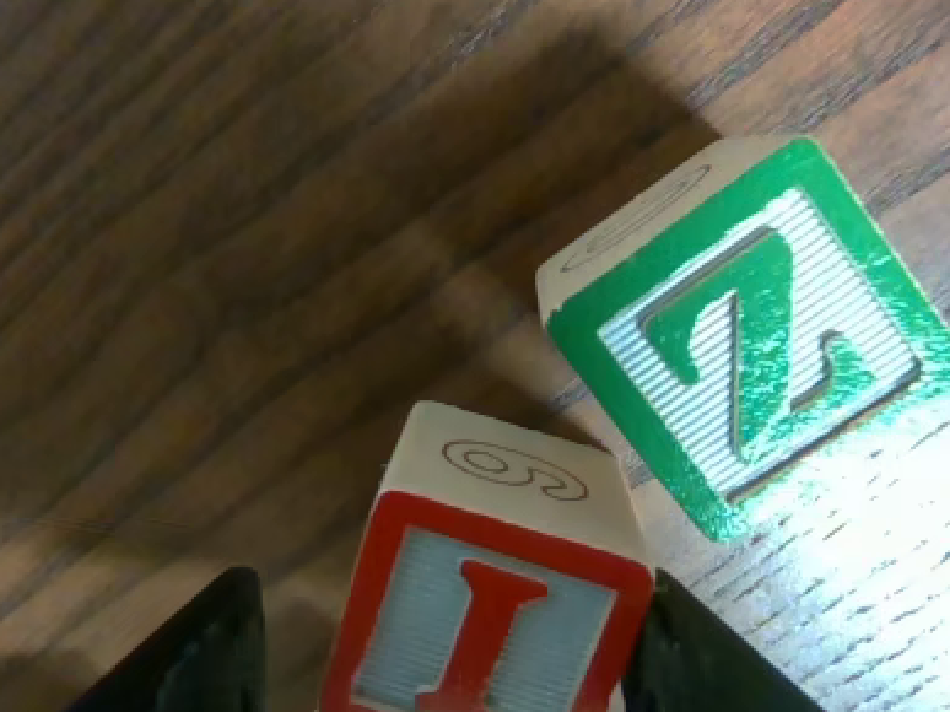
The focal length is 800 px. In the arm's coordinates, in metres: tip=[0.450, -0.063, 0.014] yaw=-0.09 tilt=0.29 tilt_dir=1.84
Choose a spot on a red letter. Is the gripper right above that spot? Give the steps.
Red letter: pixel (504, 590)
Where the gripper would land: (427, 614)
Gap right in the image ≈ 0.009 m
Gap up in the image ≈ 0.010 m
Image right, in the arm's axes = (cos(yaw), sin(yaw)) = (cos(-0.09), sin(-0.09)) = (0.996, -0.090)
Image up, in the arm's axes = (-sin(yaw), cos(yaw)) = (0.090, 0.996)
Move = gap right × image right + gap up × image up = 0.009 × (0.996, -0.090) + 0.010 × (0.090, 0.996) = (0.010, 0.009) m
Goal = tip + move = (0.450, -0.063) + (0.010, 0.009) = (0.460, -0.054) m
Length of the move = √(0.010² + 0.009²) = 0.013 m
Lined up (within 0.02 m)? 0.013 < 0.02, so yes
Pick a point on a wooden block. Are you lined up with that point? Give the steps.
Wooden block: pixel (754, 340)
Where the gripper would land: (427, 614)
Gap right in the image ≈ 0.032 m
Gap up in the image ≈ 0.037 m
Image right, in the arm's axes = (cos(yaw), sin(yaw)) = (cos(-0.09), sin(-0.09)) = (0.996, -0.090)
Image up, in the arm's axes = (-sin(yaw), cos(yaw)) = (0.090, 0.996)
Move = gap right × image right + gap up × image up = 0.032 × (0.996, -0.090) + 0.037 × (0.090, 0.996) = (0.035, 0.034) m
Goal = tip + move = (0.450, -0.063) + (0.035, 0.034) = (0.485, -0.029) m
Length of the move = √(0.035² + 0.034²) = 0.049 m
Lined up (within 0.02 m)? 0.049 ≥ 0.02, so no
